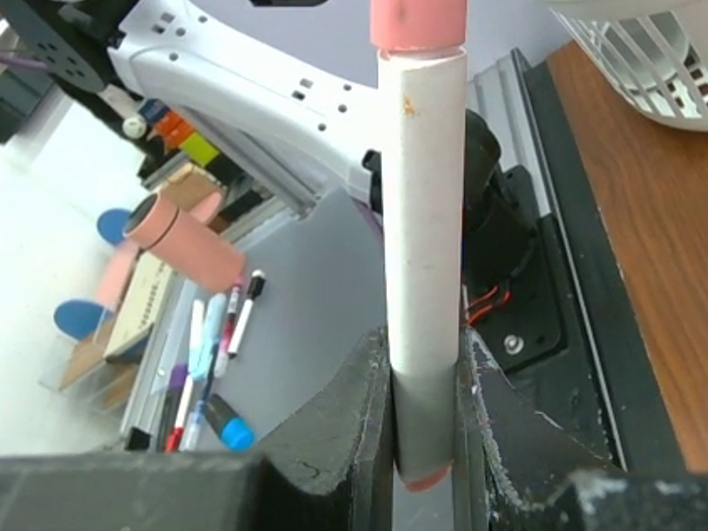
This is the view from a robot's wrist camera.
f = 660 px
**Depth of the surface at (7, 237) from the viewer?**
The depth is 261.7 centimeters.

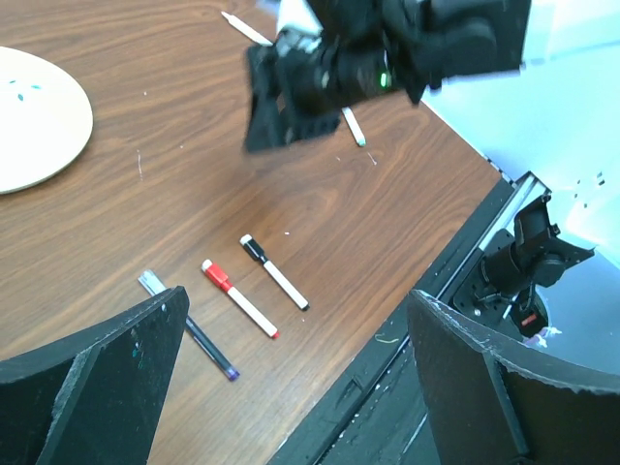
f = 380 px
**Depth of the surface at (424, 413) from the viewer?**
The depth is 11.2 centimeters.

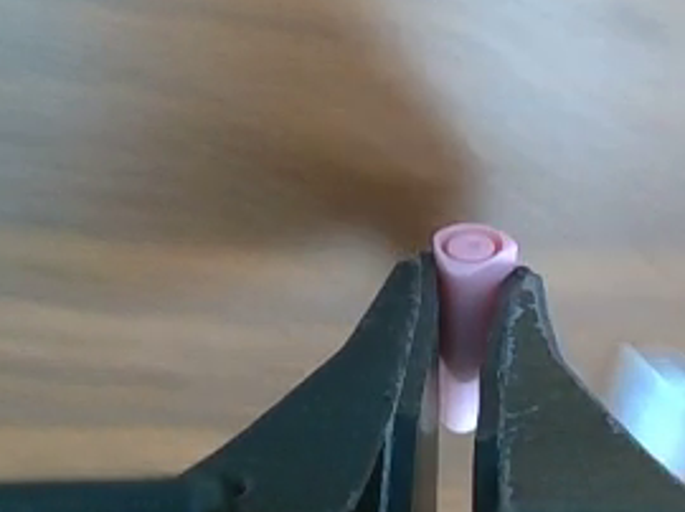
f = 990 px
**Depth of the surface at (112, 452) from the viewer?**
The depth is 18.2 centimeters.

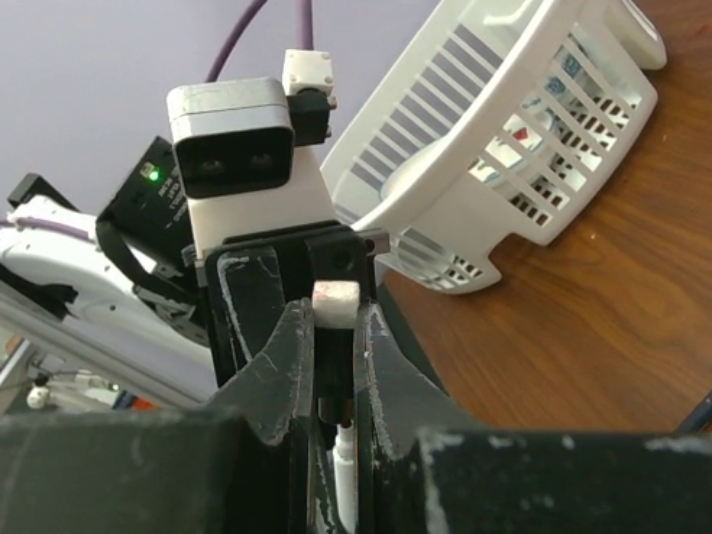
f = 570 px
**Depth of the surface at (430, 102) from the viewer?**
The depth is 73.8 centimeters.

